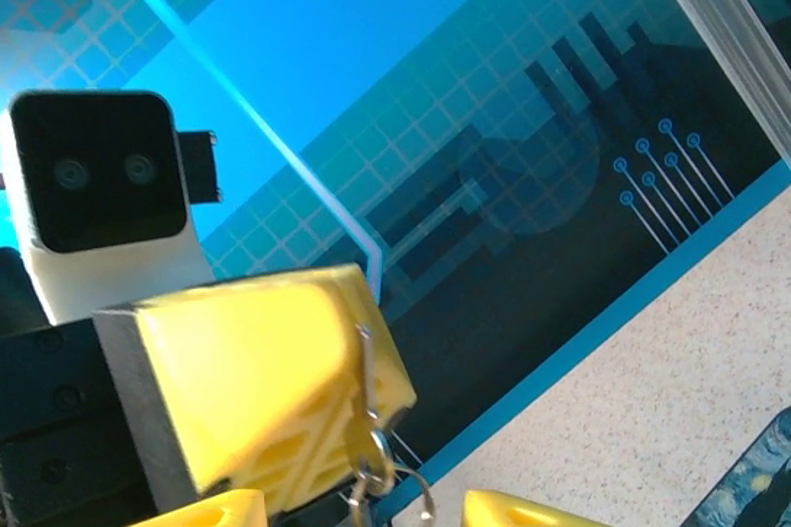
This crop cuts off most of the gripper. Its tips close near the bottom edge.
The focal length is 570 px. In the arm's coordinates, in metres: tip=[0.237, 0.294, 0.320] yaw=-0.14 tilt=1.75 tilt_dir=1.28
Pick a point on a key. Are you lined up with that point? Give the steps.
Key: at (369, 373)
Spot straight below the gripper: (363, 517)
Error right in the image ~ 0.015 m
Error up in the image ~ 0.007 m
Image right, in the arm's axes = (cos(yaw), sin(yaw)) = (cos(-0.14), sin(-0.14)) = (0.990, -0.140)
Image up, in the arm's axes = (-sin(yaw), cos(yaw)) = (0.140, 0.990)
Move = error right * image right + error up * image up = 0.015 * (0.990, -0.140) + 0.007 * (0.140, 0.990) = (0.016, 0.005) m
Target = tip + move = (0.237, 0.294) + (0.016, 0.005) = (0.253, 0.299) m
Length of the move = sqrt(0.016**2 + 0.005**2) = 0.017 m
Lined up (within 0.02 m)? 0.017 < 0.02, so yes
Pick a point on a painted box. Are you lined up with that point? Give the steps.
Painted box: at (774, 489)
Spot straight below the gripper: (363, 517)
Error right in the image ~ 0.101 m
Error up in the image ~ 0.193 m
Image right, in the arm's axes = (cos(yaw), sin(yaw)) = (cos(-0.14), sin(-0.14)) = (0.990, -0.140)
Image up, in the arm's axes = (-sin(yaw), cos(yaw)) = (0.140, 0.990)
Move = error right * image right + error up * image up = 0.101 * (0.990, -0.140) + 0.193 * (0.140, 0.990) = (0.127, 0.177) m
Target = tip + move = (0.237, 0.294) + (0.127, 0.177) = (0.364, 0.471) m
Length of the move = sqrt(0.127**2 + 0.177**2) = 0.218 m
Lined up (within 0.02 m)? 0.218 >= 0.02, so no
